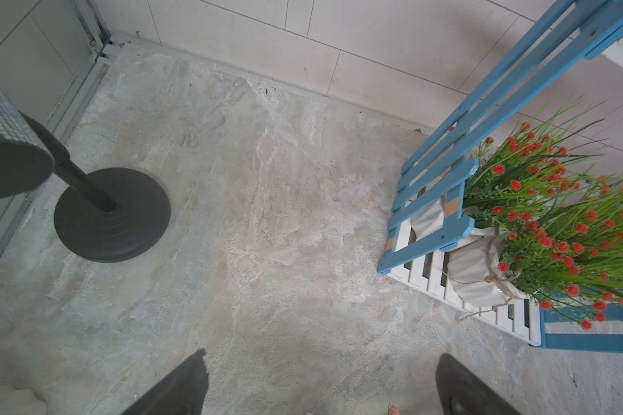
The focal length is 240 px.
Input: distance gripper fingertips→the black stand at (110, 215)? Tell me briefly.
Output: approx 31.9 centimetres
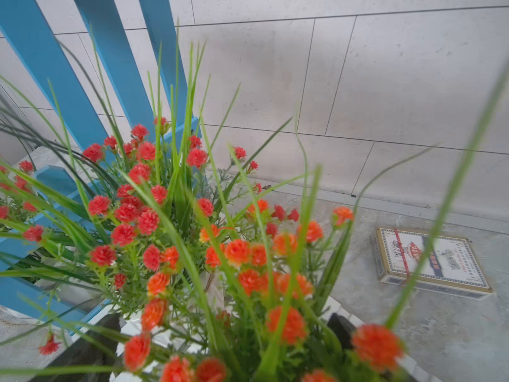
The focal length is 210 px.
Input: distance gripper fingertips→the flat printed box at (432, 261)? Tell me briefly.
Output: approx 25.6 centimetres
